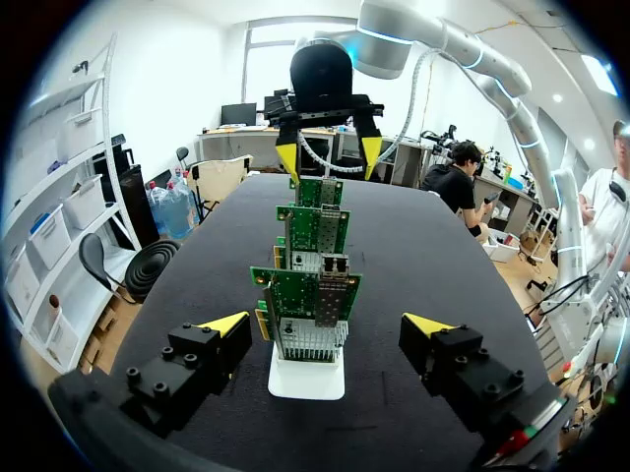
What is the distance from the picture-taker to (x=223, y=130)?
2.26 metres

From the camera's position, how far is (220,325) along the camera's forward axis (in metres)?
0.08

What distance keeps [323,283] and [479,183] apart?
2024mm

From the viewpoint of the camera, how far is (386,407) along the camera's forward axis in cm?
16.0

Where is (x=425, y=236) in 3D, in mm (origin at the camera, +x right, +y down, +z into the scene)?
(234, -9, 441)

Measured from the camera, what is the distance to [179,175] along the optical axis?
5.184 ft

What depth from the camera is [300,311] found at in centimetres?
13.7

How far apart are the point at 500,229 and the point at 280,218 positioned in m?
2.60

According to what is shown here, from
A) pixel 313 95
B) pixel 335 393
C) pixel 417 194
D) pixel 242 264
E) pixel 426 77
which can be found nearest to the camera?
pixel 335 393

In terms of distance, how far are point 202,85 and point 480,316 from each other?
131.63 inches

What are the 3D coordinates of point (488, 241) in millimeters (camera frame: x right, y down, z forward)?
(1634, 9, 1591)

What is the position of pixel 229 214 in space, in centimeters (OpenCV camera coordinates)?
(-22.0, -6.0, 44.3)

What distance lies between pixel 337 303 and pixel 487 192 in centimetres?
213.2

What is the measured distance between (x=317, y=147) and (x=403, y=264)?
7.104 ft

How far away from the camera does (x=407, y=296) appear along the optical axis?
29.5 centimetres

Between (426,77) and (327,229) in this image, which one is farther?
(426,77)

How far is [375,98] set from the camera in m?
2.38

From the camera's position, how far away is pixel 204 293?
26.0cm

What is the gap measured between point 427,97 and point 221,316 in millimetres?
3381

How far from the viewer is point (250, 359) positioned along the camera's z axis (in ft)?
0.65

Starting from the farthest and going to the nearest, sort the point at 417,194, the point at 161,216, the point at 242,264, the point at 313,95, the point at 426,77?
the point at 426,77 → the point at 161,216 → the point at 417,194 → the point at 242,264 → the point at 313,95

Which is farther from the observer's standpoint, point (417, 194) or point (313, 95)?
point (417, 194)

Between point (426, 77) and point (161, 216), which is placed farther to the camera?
point (426, 77)
